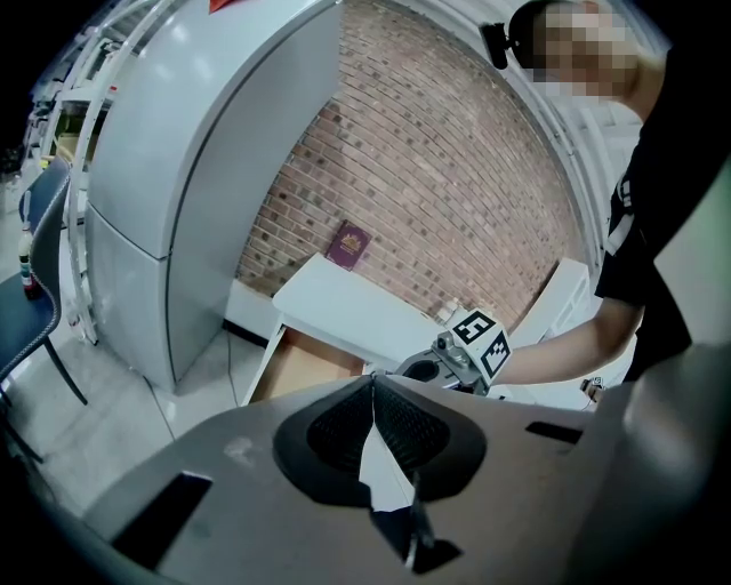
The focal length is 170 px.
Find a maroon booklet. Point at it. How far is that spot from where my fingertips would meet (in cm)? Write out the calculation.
Where the fingertips would meet: at (382, 371), depth ≈ 11.0 cm
Maroon booklet: at (346, 245), depth ≈ 84.0 cm
Forward = object depth - fingertip depth = 84.0 - 11.0 = 73.0 cm
Right of the fingertips ≈ -12.6 cm
Down from the fingertips ≈ -29.1 cm
Distance = √(forward² + right² + down²) = √(73.0² + (-12.6)² + (-29.1)²) = 79.6 cm
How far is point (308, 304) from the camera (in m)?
0.42
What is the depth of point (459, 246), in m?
0.98
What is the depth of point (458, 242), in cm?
97.0
